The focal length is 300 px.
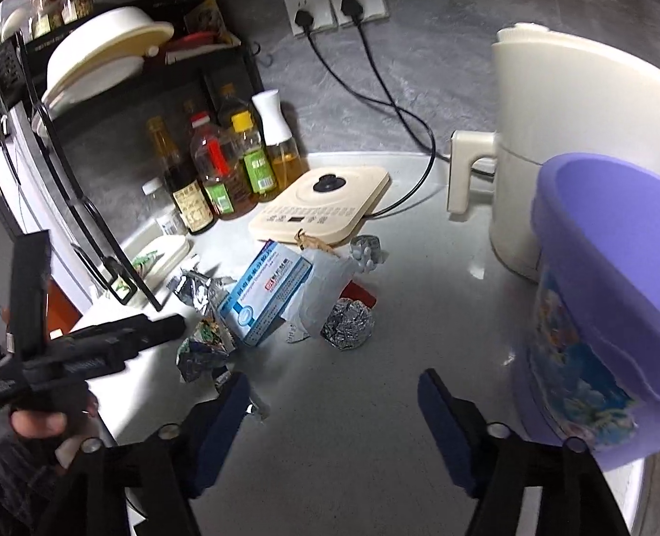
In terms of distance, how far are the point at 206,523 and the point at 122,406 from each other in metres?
0.187

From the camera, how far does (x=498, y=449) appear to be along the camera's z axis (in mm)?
57

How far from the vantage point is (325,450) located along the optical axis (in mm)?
195

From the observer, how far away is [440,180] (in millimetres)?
467

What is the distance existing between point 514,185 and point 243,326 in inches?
11.77

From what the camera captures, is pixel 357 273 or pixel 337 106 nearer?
pixel 357 273

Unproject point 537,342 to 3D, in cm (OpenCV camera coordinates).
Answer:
(12.3, 4.1, 13.8)

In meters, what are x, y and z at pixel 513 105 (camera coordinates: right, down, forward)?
(0.155, -0.144, 0.189)

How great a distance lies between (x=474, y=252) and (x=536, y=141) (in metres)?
0.168

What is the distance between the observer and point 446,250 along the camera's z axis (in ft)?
1.116

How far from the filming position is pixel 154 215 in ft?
1.712

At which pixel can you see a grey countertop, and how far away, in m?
(380, 447), 0.188 m

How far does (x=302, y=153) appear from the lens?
1.954ft

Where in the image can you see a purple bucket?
(619, 303)

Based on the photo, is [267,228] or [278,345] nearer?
[278,345]

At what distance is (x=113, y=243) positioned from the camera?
305 mm

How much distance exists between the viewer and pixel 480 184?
43.1 centimetres

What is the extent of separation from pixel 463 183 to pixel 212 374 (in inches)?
14.06

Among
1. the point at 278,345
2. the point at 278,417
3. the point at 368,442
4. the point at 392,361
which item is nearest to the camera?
the point at 368,442
